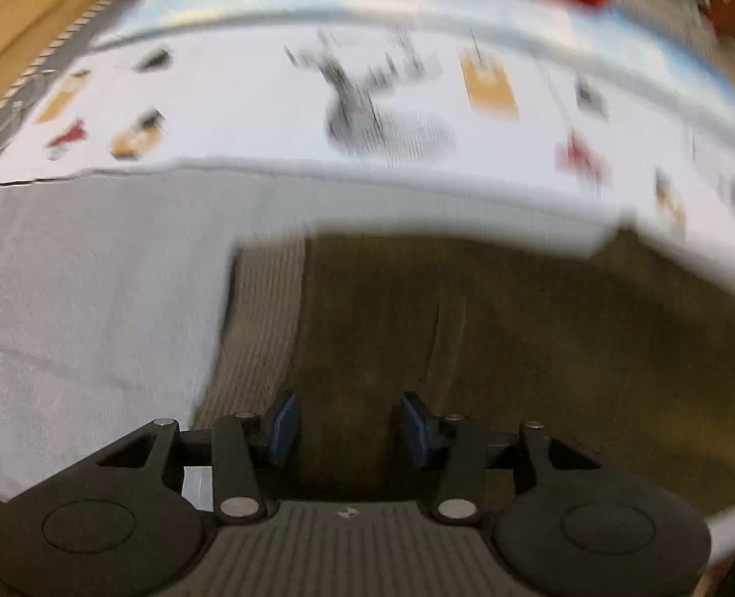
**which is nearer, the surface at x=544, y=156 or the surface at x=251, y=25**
The surface at x=544, y=156

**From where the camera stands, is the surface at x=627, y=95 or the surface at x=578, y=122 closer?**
The surface at x=578, y=122

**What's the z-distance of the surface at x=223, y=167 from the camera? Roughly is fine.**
29 cm

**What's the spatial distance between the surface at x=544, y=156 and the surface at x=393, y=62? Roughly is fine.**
21 cm

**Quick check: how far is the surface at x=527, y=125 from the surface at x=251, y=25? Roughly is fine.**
41 cm

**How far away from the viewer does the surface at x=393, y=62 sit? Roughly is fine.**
38 cm

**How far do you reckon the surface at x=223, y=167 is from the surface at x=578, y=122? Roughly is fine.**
42 cm

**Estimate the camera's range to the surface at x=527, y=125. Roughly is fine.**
36 cm

